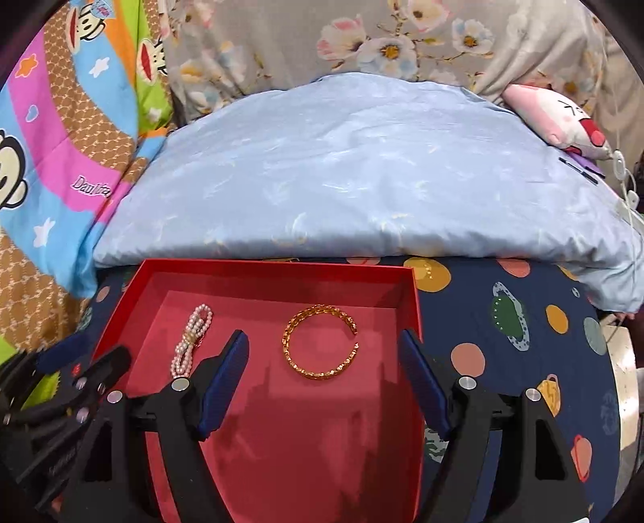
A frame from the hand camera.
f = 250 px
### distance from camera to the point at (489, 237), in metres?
0.204 m

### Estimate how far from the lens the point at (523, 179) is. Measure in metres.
0.276 m

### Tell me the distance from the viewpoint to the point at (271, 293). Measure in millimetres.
208 mm

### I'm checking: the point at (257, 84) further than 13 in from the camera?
yes

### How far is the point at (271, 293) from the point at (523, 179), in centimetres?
39.8 cm

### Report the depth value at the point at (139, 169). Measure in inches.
15.8 in

